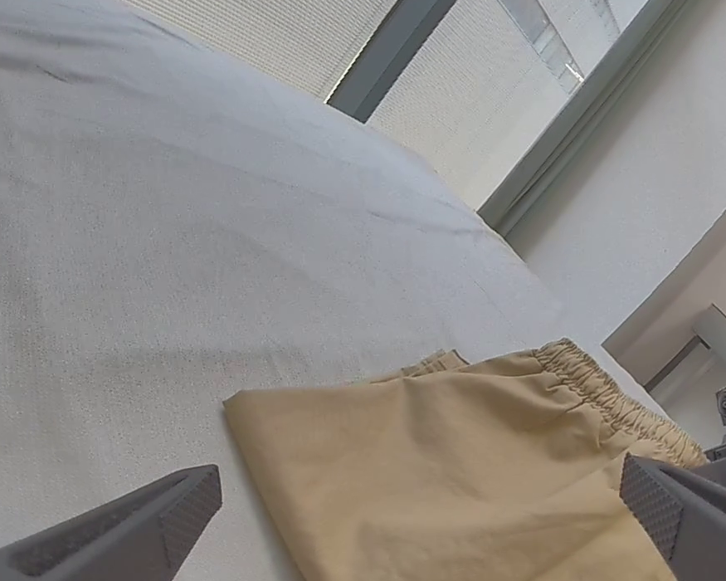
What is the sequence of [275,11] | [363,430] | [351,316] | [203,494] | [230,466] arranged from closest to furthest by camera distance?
[203,494] → [230,466] → [363,430] → [351,316] → [275,11]

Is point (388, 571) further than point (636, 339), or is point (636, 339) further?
point (636, 339)

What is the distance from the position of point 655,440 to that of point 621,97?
211.1cm

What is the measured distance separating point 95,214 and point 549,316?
0.873 meters

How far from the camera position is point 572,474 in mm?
230

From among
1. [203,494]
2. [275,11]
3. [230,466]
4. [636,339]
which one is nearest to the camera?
[203,494]

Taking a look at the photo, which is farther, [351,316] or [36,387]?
[351,316]

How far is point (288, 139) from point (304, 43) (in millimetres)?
745

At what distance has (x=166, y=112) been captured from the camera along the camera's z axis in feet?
1.661

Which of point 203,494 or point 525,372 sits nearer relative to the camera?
point 203,494

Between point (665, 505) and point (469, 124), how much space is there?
185.6cm

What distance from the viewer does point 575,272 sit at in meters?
1.885

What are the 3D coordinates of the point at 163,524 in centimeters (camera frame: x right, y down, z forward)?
(-3.8, 4.4, 7.3)

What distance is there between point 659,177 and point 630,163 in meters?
0.152

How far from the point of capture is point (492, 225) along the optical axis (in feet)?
6.645

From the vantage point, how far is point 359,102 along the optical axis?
1366 mm

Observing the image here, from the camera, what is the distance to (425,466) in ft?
0.810

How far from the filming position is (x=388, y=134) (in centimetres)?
157.4

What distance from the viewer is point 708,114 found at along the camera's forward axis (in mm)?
1487

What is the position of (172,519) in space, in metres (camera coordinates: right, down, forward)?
(-0.038, 0.044, 0.076)

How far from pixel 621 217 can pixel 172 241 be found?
1.977m

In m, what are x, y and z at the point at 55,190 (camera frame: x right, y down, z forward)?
(-0.235, -0.071, 0.285)

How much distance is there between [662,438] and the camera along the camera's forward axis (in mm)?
226
